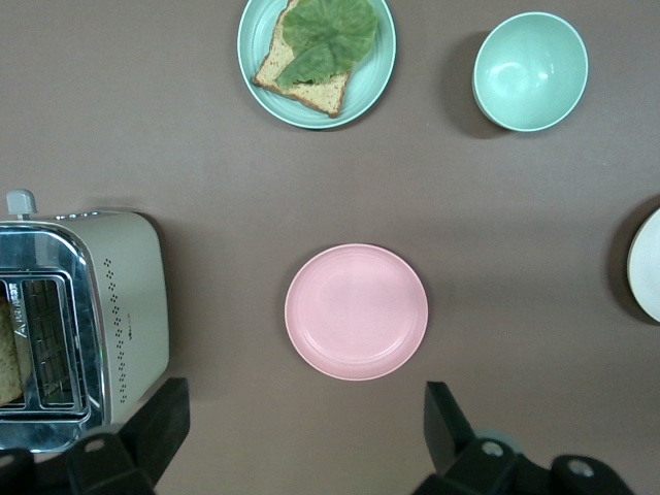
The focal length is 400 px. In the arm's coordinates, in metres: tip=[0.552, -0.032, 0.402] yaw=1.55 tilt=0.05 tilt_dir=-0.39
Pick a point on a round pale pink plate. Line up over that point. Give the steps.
Round pale pink plate: at (356, 308)
Going straight down, the gripper lands at: (330, 259)
Gap right in the picture ≈ 0.035 m
Gap up in the picture ≈ -0.073 m
Picture right, in the arm's axes = (cos(yaw), sin(yaw)) = (cos(1.55), sin(1.55)) = (0.021, 1.000)
Picture up, in the arm's axes = (-sin(yaw), cos(yaw)) = (-1.000, 0.021)
Move = gap right × picture right + gap up × picture up = 0.035 × (0.021, 1.000) + (-0.073) × (-1.000, 0.021) = (0.074, 0.033) m
New position = tip + move = (0.552, -0.032) + (0.074, 0.033) = (0.626, 0.001) m
Length of the move = √(0.074² + 0.033²) = 0.081 m
Lined up before the move (within 0.02 m)? 0.081 ≥ 0.02, so no
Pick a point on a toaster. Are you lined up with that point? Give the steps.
Toaster: at (84, 278)
Going straight down, the gripper lands at: (330, 259)
Gap right in the picture ≈ -0.241 m
Gap up in the picture ≈ 0.011 m (measured parallel to the ground, though from here the point appears below the landing spot)
Picture right, in the arm's axes = (cos(yaw), sin(yaw)) = (cos(1.55), sin(1.55)) = (0.021, 1.000)
Picture up, in the arm's axes = (-sin(yaw), cos(yaw)) = (-1.000, 0.021)
Move = gap right × picture right + gap up × picture up = -0.241 × (0.021, 1.000) + 0.011 × (-1.000, 0.021) = (-0.016, -0.241) m
New position = tip + move = (0.552, -0.032) + (-0.016, -0.241) = (0.536, -0.273) m
Length of the move = √((-0.016)² + (-0.241)²) = 0.242 m
Lined up (within 0.02 m)? 0.242 ≥ 0.02, so no
